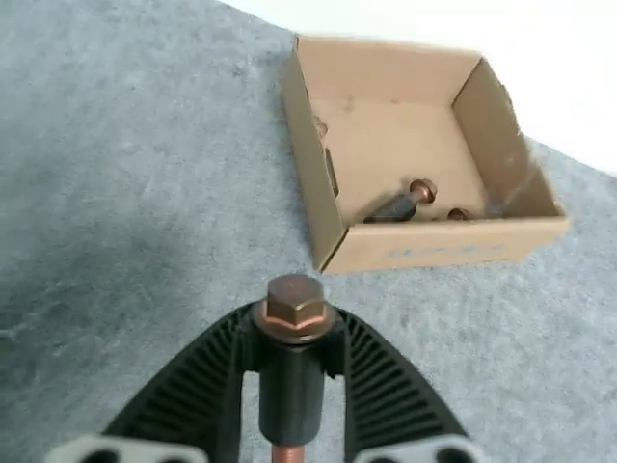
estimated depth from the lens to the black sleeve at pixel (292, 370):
11.0 centimeters
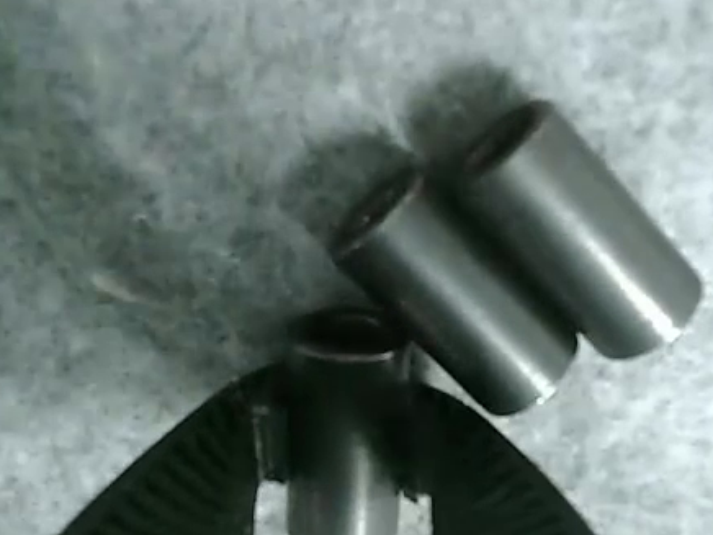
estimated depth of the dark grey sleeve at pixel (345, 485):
10.6 centimeters
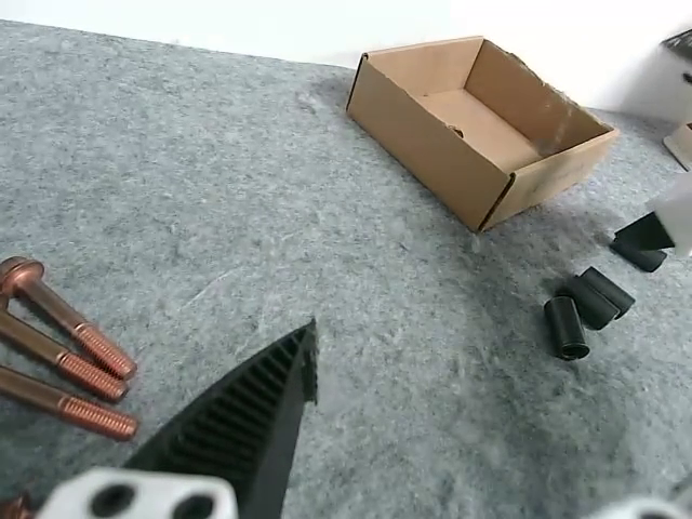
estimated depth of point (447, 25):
44.6 centimeters
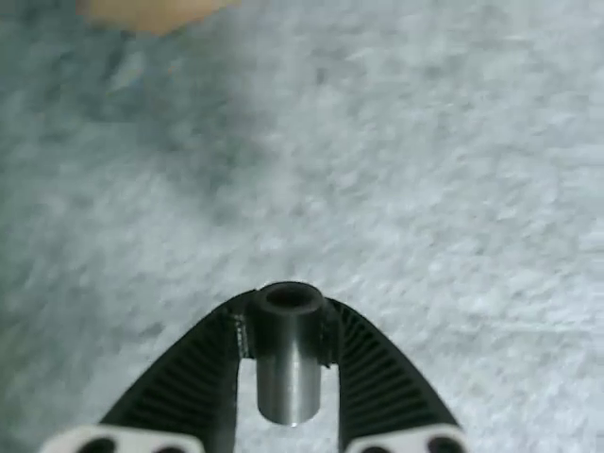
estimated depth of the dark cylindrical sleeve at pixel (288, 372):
11.2 centimeters
